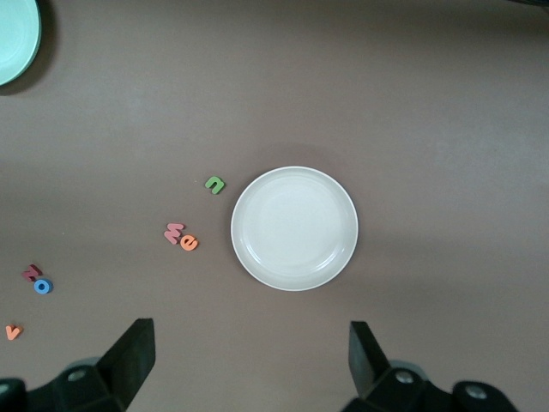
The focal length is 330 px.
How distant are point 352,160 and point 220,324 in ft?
1.16

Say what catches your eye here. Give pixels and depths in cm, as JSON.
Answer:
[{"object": "beige plate", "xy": [293, 227], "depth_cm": 53.6}]

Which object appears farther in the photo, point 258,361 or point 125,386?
point 258,361

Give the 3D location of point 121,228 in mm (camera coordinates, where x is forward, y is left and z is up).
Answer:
(545, 256, -35)

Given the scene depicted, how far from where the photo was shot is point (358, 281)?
0.55 m

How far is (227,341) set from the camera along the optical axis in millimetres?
570

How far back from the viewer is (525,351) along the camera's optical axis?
0.57 metres

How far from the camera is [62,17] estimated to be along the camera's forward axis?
0.50 meters

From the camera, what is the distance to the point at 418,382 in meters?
0.10

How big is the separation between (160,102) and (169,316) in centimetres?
35.3

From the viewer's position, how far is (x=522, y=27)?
1.637 ft

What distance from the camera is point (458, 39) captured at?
50.2 centimetres

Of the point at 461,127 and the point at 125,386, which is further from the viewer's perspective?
the point at 461,127

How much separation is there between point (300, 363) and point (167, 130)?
1.474ft

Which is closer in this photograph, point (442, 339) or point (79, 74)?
point (79, 74)

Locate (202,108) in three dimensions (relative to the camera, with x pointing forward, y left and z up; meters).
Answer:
(0.517, 0.116, 0.154)

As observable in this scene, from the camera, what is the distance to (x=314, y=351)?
1.874ft

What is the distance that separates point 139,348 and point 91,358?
0.56 metres
